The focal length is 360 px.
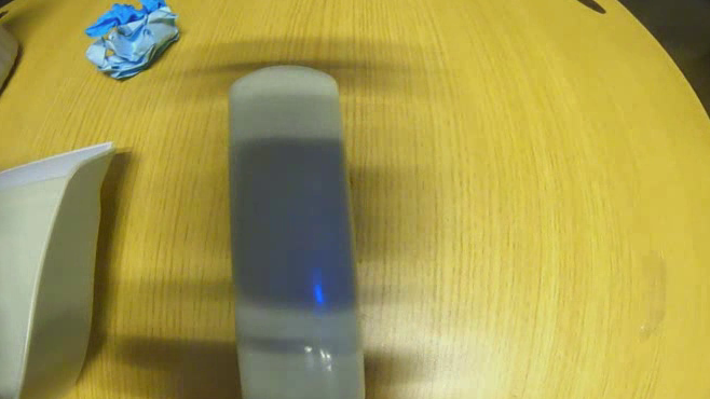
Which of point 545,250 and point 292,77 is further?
point 545,250

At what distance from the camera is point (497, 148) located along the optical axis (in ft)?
0.543

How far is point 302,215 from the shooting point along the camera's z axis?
0.284 ft

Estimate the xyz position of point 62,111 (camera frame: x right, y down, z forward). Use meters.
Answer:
(-0.180, -0.079, 0.157)

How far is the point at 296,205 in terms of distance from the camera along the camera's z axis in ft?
0.285

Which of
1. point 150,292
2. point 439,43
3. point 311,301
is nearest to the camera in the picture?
point 311,301

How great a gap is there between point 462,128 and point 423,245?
2.80 inches

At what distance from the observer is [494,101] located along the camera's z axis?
0.175m

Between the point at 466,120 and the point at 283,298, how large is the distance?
0.454ft

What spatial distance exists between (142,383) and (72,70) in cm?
23.7

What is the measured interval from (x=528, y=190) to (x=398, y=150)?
0.069 metres

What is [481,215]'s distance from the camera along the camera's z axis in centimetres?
15.3

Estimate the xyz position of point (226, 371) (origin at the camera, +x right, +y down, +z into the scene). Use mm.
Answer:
(-55, 83, 124)

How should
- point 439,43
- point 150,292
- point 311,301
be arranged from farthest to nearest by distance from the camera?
point 439,43 → point 150,292 → point 311,301

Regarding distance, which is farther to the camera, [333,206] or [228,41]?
[228,41]

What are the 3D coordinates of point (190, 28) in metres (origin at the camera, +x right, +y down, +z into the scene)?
(-0.096, -0.132, 0.180)

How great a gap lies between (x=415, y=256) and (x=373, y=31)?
14.7 centimetres

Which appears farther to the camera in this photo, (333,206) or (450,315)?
(450,315)

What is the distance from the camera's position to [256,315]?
7.9 cm

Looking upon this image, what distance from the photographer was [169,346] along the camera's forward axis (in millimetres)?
125

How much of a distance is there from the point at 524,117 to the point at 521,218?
68 millimetres

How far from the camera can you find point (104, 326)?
0.124 meters

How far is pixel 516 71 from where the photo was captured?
186 millimetres
